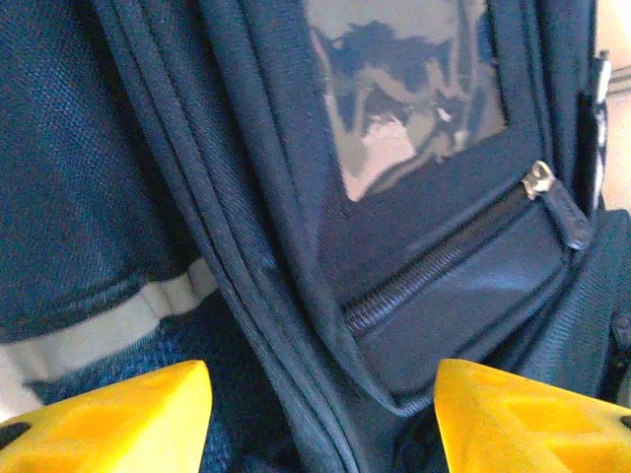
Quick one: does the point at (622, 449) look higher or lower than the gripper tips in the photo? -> lower
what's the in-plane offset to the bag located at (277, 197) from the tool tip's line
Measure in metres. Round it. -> 0.01 meters left; 0.04 meters up
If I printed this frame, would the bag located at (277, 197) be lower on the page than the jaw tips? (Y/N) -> N
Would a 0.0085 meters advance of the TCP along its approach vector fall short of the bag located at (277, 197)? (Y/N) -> Y
